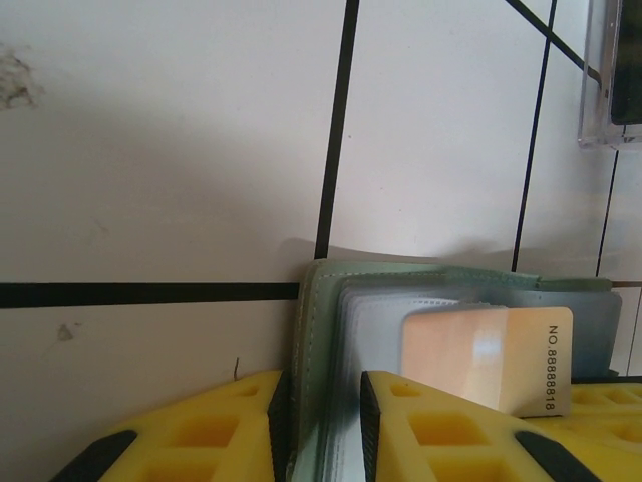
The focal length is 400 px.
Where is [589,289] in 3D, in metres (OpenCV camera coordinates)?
(0.100, 0.017, 0.145)

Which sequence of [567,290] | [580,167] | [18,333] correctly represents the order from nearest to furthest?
[18,333], [567,290], [580,167]

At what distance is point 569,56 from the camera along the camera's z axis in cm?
16.7

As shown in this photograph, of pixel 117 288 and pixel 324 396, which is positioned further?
pixel 324 396

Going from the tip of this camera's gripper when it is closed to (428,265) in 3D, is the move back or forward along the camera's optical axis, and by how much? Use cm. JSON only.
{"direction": "forward", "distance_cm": 2.7}

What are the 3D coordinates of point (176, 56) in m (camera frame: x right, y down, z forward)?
(-0.026, -0.033, 0.071)

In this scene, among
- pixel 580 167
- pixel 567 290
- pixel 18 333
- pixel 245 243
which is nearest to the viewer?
pixel 18 333

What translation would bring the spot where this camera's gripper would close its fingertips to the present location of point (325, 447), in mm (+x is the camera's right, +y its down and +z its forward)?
(0, 15, 1)

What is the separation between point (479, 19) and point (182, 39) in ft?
0.325

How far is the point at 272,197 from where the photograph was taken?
8.6 cm

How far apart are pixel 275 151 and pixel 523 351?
0.306ft

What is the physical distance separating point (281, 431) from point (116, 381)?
0.119ft

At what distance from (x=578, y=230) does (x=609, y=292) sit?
0.058 m

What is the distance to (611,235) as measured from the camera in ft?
0.748

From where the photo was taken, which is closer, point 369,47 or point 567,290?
point 369,47

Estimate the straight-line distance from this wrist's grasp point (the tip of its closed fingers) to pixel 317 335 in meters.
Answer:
0.013

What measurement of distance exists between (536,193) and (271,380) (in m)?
0.137

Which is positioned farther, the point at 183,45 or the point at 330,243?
the point at 330,243

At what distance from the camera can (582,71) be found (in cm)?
17.6

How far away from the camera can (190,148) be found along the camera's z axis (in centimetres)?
7.4

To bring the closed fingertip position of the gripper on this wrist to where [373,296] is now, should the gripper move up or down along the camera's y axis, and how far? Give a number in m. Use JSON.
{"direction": "up", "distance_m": 0.021}

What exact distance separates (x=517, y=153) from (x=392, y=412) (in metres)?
0.119

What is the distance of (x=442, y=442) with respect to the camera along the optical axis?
7.1 cm

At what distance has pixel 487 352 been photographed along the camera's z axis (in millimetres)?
115

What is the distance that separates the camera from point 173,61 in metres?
0.070

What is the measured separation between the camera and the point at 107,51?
0.064m

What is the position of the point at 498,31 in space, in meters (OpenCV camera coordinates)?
(0.060, -0.071, 0.132)
